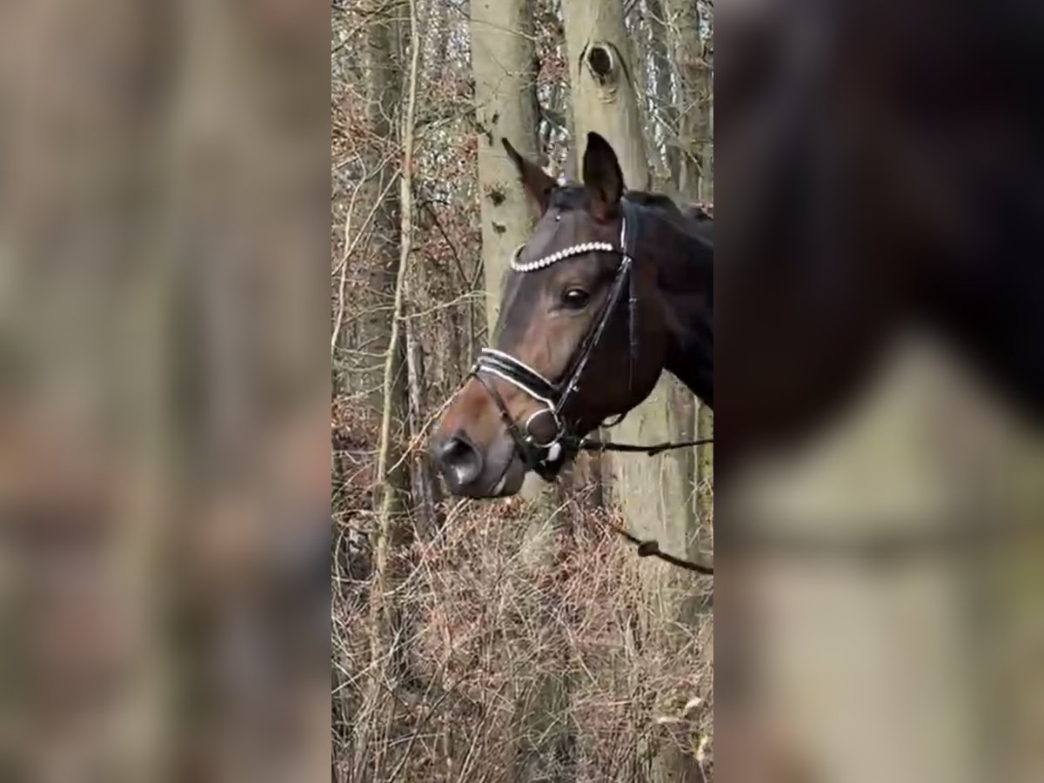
<question>Do you know how wide the browband with crystals at [570, 251] is (cm)? A rough figure will do. Format: JSON</question>
<answer>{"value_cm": 2}</answer>
<question>If you measured straight from the browband with crystals at [570, 251] to the dark bay horse at [581, 324] with a ruler, what would you get (cm)? A rough figure will do. Format: JSON</question>
<answer>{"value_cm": 14}</answer>
